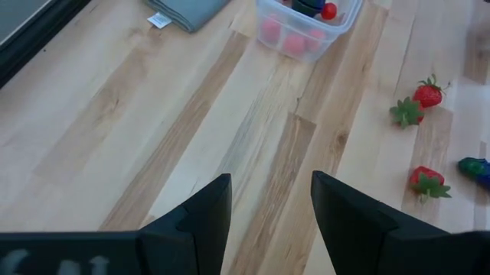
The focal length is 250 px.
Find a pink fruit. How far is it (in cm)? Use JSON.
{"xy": [295, 43], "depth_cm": 31.7}
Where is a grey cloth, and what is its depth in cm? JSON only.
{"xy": [189, 12], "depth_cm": 33.8}
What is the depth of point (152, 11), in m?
0.351
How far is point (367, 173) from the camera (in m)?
0.307
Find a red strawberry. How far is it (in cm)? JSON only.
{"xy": [426, 180], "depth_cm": 28.5}
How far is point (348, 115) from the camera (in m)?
0.333
